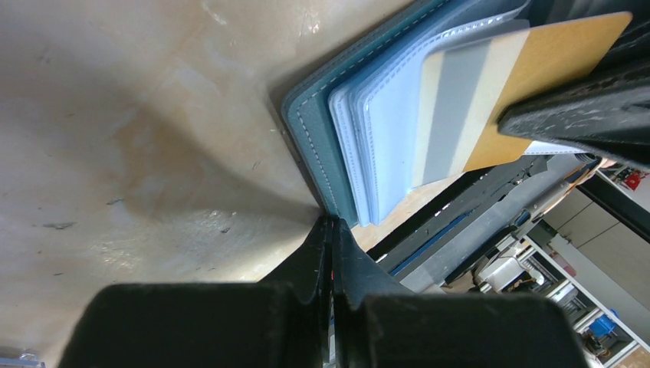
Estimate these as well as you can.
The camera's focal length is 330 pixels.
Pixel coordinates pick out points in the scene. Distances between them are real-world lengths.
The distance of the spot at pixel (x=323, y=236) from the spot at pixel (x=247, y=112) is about 5.6 centimetres.
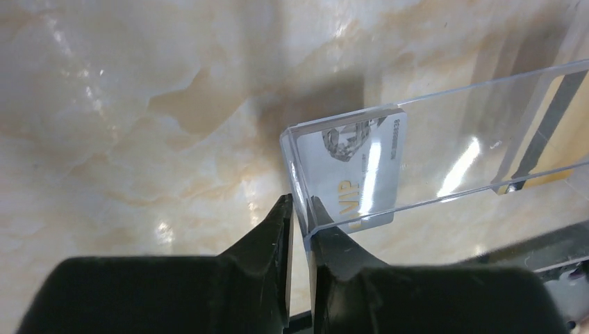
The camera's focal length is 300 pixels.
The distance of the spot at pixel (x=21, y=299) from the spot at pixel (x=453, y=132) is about 29.1 centimetres.
